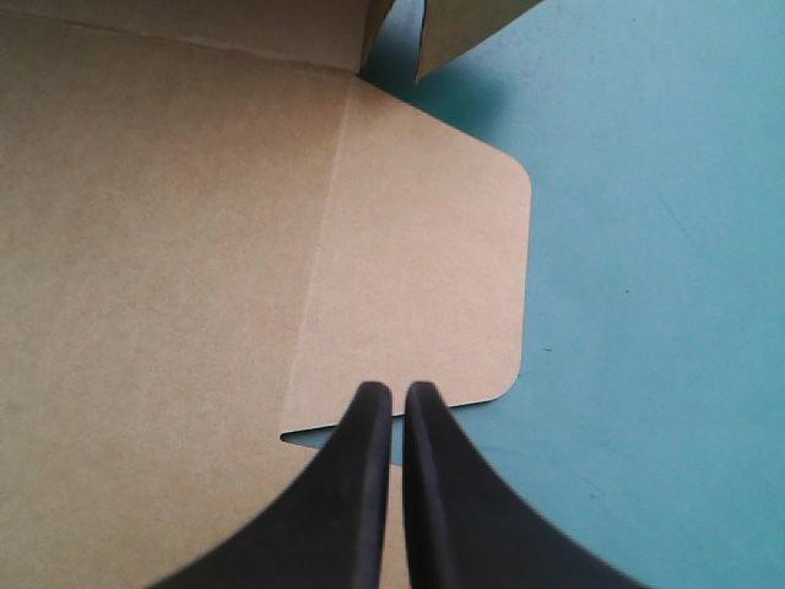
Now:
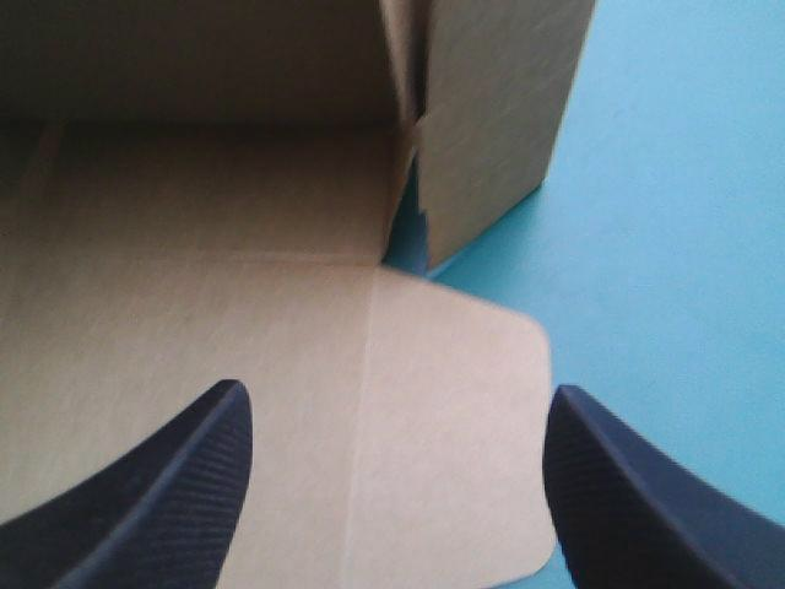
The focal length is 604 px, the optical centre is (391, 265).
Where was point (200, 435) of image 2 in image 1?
on the gripper
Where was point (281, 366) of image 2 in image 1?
[233, 167]
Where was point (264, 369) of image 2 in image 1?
[212, 168]
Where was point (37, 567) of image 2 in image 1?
on the gripper
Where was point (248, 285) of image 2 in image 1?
[201, 72]
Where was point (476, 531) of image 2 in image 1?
hidden
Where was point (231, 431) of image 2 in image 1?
on the gripper
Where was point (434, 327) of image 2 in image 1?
[412, 150]
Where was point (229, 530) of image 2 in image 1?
on the gripper
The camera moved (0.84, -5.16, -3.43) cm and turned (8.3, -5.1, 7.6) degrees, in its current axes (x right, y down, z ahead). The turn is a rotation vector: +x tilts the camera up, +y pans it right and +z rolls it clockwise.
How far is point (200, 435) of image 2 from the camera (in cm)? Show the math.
Same point in image 1: it moves with the camera, so can't triangulate
Depth ≈ 9.5 cm
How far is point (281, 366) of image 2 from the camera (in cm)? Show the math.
Same point in image 1: (233, 167)
Lens distortion: small
With the camera's turn undone = (233, 167) rotated by (-8.3, 5.1, -7.6) degrees = (285, 274)
Disparity in y = 274 - 366 = -92 px
Pixels from centre = 274 - 265 = 9 px
Depth = (focal length * move down - pixels from centre * move ahead) / disparity = (604 * (-5.16) - 9 * (-3.43)) / (-92) = (-3116.64 - (-30.87)) / (-92) = -3085.77 / (-92) = 33.5 cm
